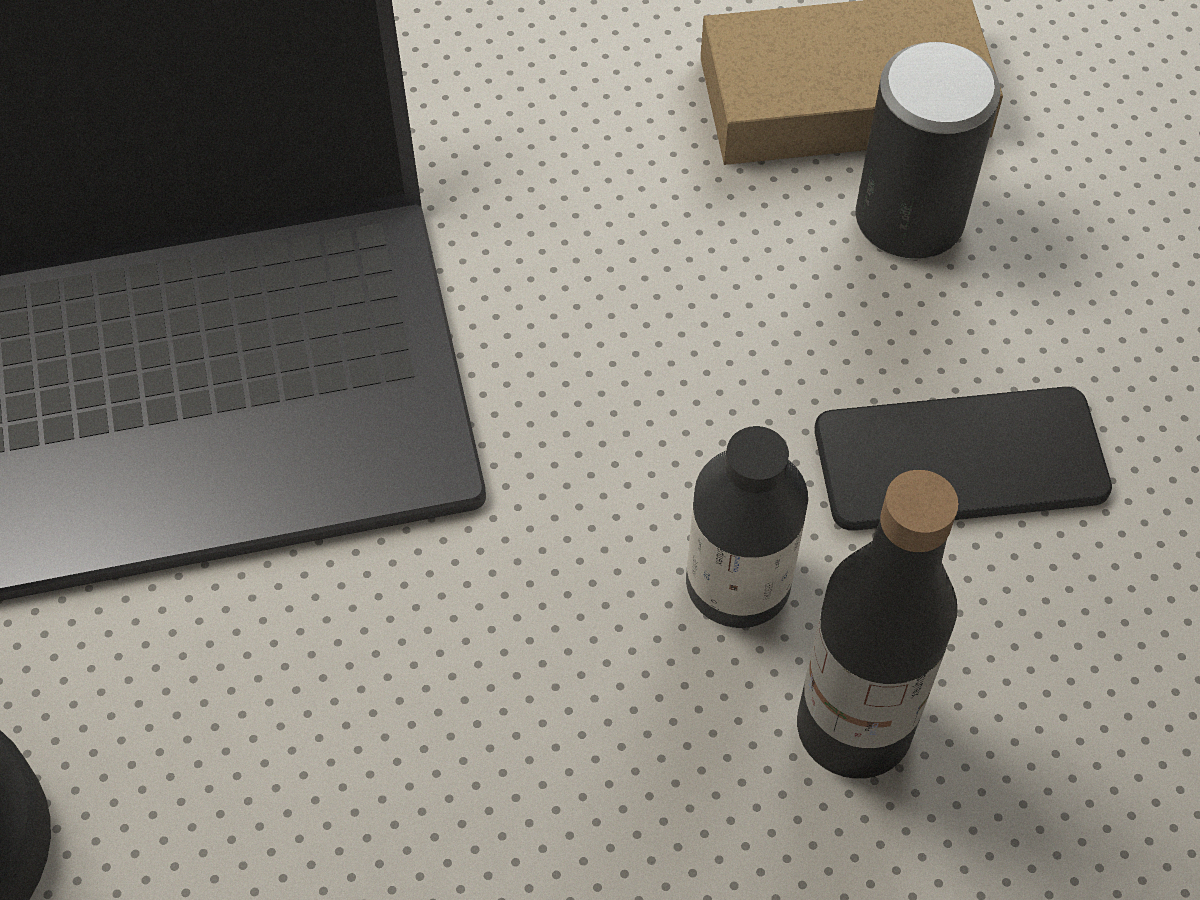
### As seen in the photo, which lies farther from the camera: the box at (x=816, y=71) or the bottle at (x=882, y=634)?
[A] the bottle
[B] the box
[B]

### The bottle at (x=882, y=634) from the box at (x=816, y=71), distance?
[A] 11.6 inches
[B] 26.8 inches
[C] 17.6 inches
[C]

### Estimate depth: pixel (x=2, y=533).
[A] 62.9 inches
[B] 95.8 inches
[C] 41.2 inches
[C]

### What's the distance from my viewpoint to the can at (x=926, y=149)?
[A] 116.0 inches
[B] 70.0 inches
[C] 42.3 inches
[C]

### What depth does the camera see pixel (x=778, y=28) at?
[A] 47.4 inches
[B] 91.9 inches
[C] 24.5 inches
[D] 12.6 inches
[A]

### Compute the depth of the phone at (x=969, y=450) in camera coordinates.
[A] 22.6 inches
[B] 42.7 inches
[B]

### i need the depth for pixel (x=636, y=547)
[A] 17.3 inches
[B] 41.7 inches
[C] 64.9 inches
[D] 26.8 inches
[B]

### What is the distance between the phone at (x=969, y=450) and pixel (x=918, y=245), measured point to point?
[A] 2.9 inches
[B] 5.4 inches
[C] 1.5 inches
[B]

